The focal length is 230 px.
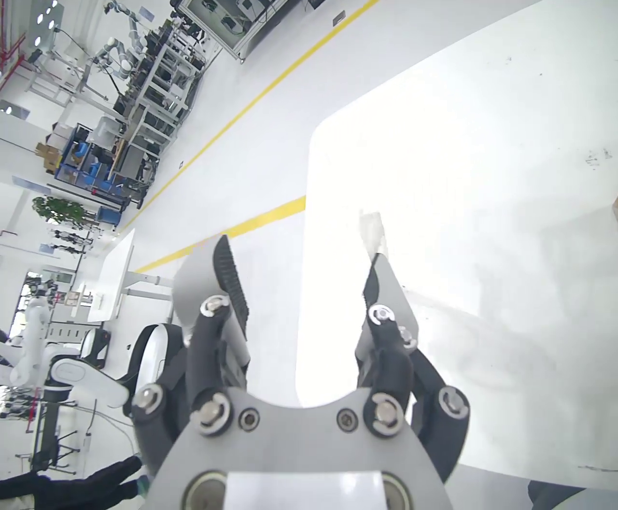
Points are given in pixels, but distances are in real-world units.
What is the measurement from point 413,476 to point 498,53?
504mm

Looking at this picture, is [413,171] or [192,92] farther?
[192,92]

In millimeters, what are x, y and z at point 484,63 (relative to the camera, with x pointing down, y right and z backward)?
(-289, 274, -312)

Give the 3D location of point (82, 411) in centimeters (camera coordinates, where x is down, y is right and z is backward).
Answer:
(272.6, -385.8, -370.9)

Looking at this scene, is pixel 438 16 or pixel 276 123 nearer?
pixel 438 16

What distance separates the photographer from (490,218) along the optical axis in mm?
268

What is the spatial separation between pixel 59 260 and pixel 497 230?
289.11 inches

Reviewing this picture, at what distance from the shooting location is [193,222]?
8.033 ft

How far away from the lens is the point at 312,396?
36.4 cm

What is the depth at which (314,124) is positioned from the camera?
152.6 centimetres

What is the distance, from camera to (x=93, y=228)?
16.401 feet

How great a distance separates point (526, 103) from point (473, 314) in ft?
0.909

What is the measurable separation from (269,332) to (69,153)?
572.0 cm

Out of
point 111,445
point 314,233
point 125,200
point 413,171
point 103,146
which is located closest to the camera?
point 413,171

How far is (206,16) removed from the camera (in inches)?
95.63

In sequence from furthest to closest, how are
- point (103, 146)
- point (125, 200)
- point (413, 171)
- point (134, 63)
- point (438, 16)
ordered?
point (125, 200) → point (103, 146) → point (134, 63) → point (438, 16) → point (413, 171)

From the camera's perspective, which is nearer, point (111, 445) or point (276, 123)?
point (276, 123)

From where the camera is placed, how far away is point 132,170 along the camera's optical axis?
4.211 metres

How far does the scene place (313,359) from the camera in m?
0.382

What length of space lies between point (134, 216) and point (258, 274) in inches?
166.51

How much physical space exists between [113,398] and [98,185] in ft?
15.186

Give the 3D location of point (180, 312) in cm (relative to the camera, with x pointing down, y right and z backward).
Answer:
(2.3, -5.0, -9.4)

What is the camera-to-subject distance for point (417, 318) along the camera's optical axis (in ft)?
0.967
